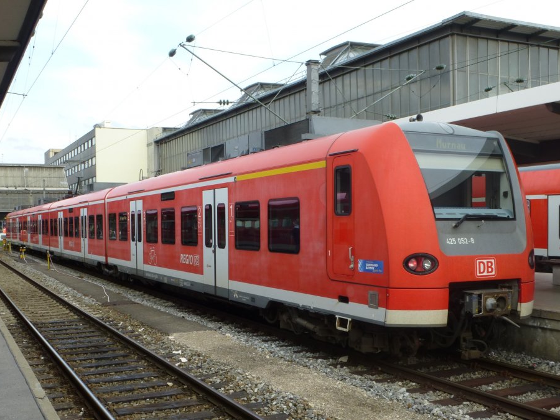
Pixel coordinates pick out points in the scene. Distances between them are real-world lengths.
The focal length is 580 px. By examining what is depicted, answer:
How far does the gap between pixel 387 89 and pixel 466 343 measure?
88.3 ft

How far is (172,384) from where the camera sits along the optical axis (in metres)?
6.93

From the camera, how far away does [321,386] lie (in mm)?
6577

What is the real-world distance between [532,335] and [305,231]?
11.5 feet

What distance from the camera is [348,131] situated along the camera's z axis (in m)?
7.74

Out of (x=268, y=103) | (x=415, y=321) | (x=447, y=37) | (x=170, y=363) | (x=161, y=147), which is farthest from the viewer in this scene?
(x=161, y=147)

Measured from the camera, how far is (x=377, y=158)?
267 inches

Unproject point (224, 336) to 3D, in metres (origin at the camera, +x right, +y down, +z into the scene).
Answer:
(-0.89, 2.04, 9.28)

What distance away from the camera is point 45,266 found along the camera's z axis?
88.6 feet

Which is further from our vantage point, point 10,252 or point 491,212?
point 10,252

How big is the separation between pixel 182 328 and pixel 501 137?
20.0 feet

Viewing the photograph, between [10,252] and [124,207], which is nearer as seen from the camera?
[124,207]

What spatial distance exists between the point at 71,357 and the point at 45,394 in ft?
9.22

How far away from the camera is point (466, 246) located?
6.80 metres

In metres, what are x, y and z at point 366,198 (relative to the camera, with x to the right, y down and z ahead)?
(1.03, -0.13, 6.82)

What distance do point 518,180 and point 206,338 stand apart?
5.21 metres

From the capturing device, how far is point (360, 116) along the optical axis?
3466cm

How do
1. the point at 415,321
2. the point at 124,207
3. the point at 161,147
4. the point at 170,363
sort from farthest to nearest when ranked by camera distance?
1. the point at 161,147
2. the point at 124,207
3. the point at 170,363
4. the point at 415,321

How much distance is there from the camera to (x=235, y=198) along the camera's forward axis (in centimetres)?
997

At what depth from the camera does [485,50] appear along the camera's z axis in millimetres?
30823

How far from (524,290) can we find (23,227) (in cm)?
3751

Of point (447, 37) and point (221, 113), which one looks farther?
point (221, 113)

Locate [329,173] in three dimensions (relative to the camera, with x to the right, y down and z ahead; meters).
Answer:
(0.65, -0.48, 7.52)
